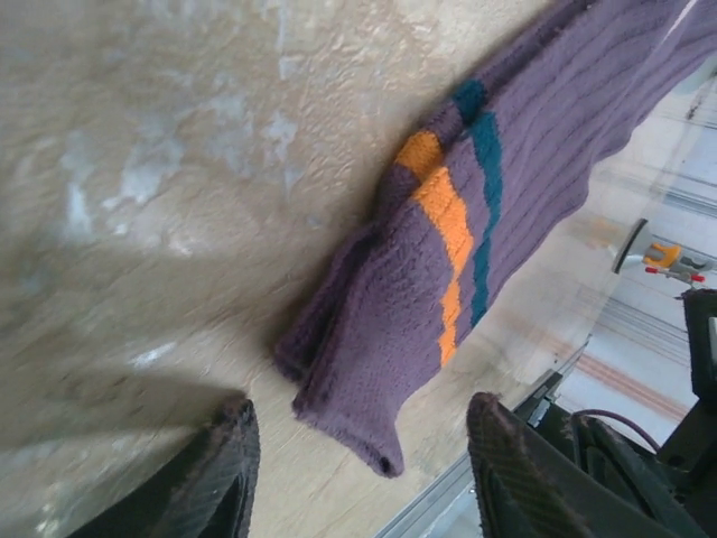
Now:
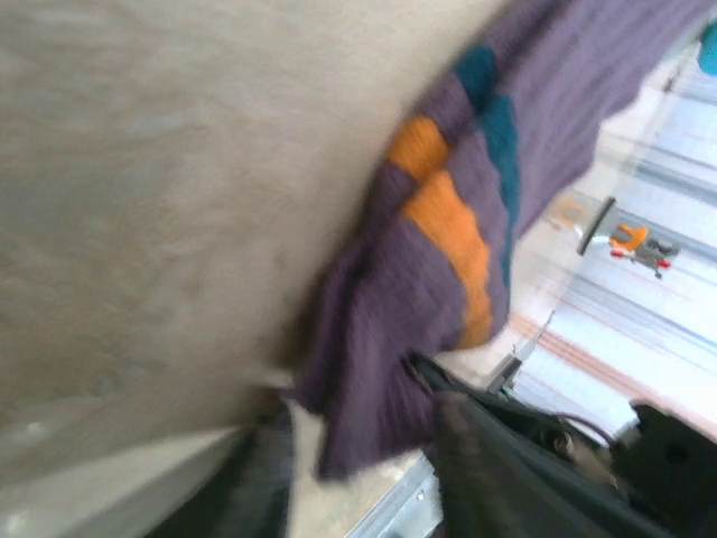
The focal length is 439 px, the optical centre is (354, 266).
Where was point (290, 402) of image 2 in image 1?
on the gripper
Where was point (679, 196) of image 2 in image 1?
[709, 220]
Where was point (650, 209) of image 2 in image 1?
[681, 233]
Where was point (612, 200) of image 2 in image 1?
[644, 220]
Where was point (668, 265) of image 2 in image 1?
[702, 278]
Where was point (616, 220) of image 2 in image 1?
[649, 240]
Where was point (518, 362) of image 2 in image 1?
[559, 376]
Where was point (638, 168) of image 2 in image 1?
[666, 195]
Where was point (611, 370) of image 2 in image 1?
[651, 392]
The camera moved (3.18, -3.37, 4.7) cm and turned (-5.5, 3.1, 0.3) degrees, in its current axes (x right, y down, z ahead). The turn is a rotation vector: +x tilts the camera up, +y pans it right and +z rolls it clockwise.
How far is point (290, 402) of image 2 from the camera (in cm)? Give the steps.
In image 1: it moves with the camera, so can't triangulate
Depth by eye: about 9.3 cm
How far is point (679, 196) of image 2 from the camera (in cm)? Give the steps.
In image 1: (709, 220)
Lens distortion: small
Corrected for the turn = (709, 220) rotated by (5.5, -3.1, -0.3) degrees = (676, 178)
Shift in y = 178 - 196 = -18 px
Pixels from centre = 178 - 266 = -88 px
Depth = (focal length * move down - pixels from centre * move ahead) / shift = (439 * (-3.37) - (-88) * 4.7) / (-18) = (-1479.43 - (-413.6)) / (-18) = -1065.83 / (-18) = 59.2 cm
